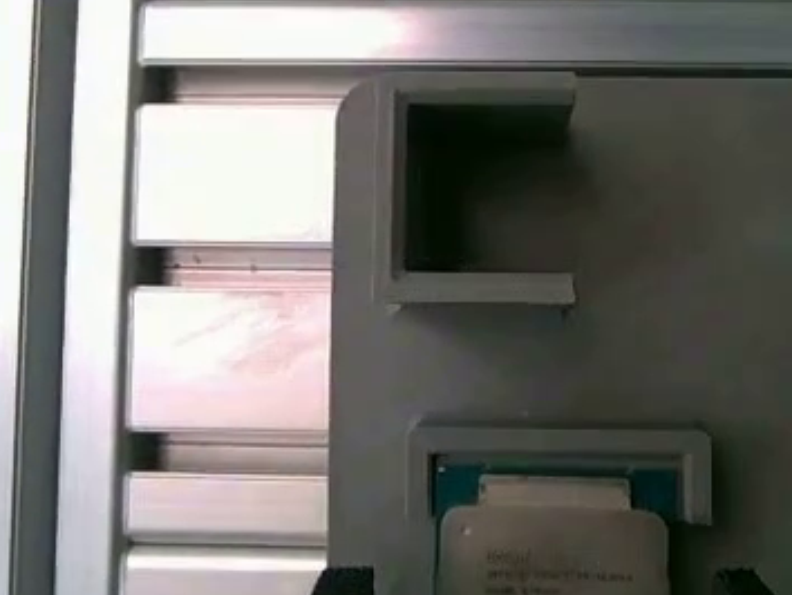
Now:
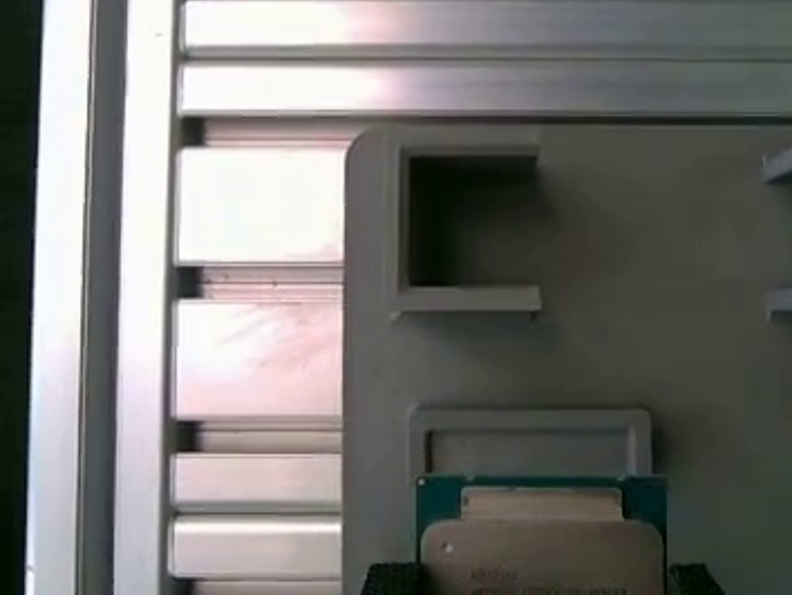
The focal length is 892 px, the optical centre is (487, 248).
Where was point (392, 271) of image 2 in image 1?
[385, 251]
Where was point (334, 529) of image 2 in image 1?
[318, 565]
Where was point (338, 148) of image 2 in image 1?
[331, 105]
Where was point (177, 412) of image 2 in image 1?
[133, 422]
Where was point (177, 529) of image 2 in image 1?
[131, 562]
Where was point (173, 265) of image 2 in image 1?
[131, 244]
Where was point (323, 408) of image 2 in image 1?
[309, 420]
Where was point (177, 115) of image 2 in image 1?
[138, 64]
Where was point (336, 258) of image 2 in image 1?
[326, 238]
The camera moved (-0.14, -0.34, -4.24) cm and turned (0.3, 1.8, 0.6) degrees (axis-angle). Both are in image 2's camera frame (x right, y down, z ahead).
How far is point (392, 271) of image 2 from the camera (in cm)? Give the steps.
Same point in image 1: (385, 251)
Lens distortion: small
Corrected for the turn = (385, 251) rotated by (-0.3, -1.8, -0.6) degrees = (357, 257)
Disparity in x = 357 - 392 = -35 px
Pixels from centre = 357 - 487 = -130 px
Depth = (focal length * move right - pixels from centre * move ahead) / disparity = (892 * (-0.14) - (-130) * (-4.24)) / (-35) = (-124.88 - 551.2) / (-35) = -676.08 / (-35) = 19.3 cm
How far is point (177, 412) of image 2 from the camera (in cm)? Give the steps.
Same point in image 1: (133, 422)
Lens distortion: small
Corrected for the turn = (133, 422) rotated by (-0.3, -1.8, -0.6) degrees = (102, 433)
Disparity in x = 102 - 177 = -75 px
Pixels from centre = 102 - 487 = -385 px
Depth = (focal length * move right - pixels from centre * move ahead) / disparity = (892 * (-0.14) - (-385) * (-4.24)) / (-75) = (-124.88 - 1632.4) / (-75) = -1757.28 / (-75) = 23.4 cm
